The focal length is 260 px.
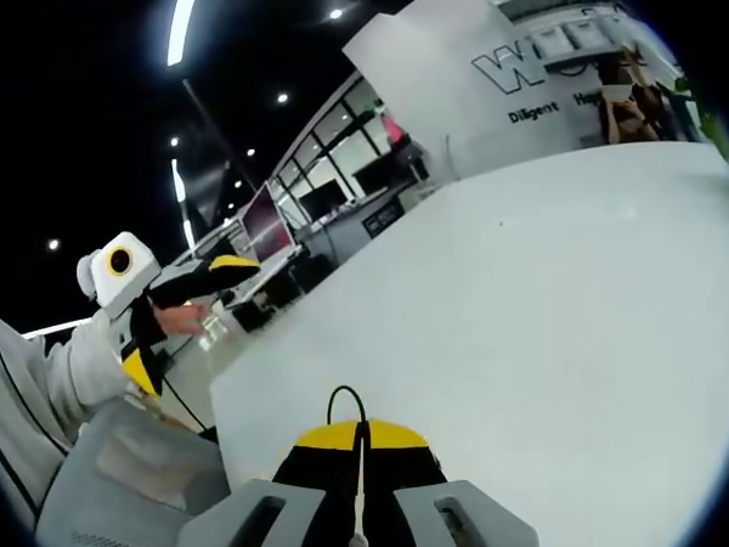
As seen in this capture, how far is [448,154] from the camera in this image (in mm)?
2137

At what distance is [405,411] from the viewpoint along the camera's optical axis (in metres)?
0.202

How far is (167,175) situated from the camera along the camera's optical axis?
251.8 cm

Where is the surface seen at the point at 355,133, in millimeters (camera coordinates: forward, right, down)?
(3378, -123, -2070)

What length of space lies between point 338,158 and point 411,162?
6.366 ft

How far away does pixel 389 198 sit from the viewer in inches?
88.67

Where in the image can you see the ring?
[343, 400]

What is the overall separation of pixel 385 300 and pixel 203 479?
15.46 inches

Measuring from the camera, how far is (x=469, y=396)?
0.179 meters

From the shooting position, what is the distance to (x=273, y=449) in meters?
0.228

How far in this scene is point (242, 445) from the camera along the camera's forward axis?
10.05 inches

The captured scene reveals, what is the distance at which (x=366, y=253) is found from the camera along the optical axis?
0.750 meters

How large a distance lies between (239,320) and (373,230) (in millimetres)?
2630

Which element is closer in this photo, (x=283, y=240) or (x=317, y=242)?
(x=283, y=240)

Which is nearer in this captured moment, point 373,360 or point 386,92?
point 373,360

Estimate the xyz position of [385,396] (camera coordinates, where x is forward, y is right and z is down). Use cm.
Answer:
(23.1, 2.1, 12.1)

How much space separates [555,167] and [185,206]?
459.1 cm

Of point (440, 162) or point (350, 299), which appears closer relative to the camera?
point (350, 299)
